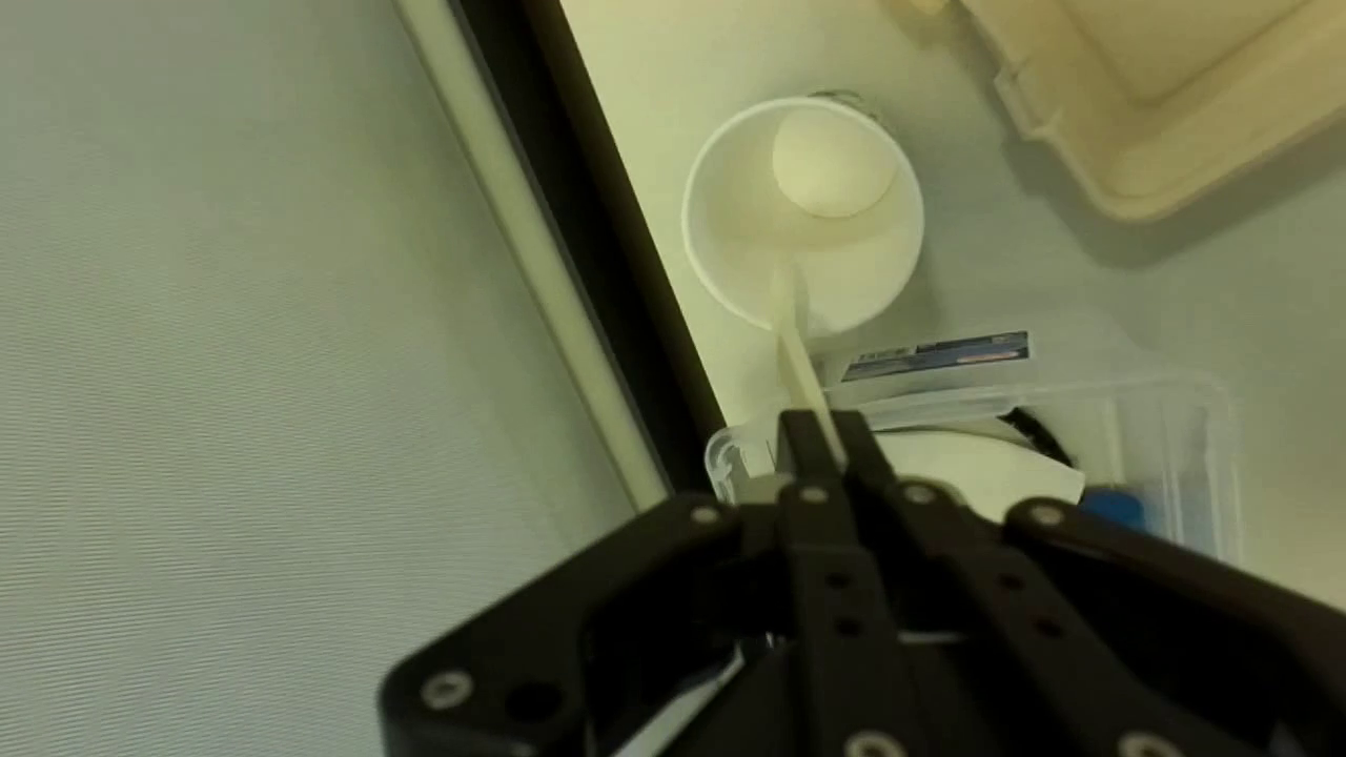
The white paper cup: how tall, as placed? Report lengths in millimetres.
Approximately 112 mm.
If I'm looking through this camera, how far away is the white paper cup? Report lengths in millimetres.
Approximately 333 mm.
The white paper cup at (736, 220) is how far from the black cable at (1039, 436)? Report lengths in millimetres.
Approximately 207 mm.
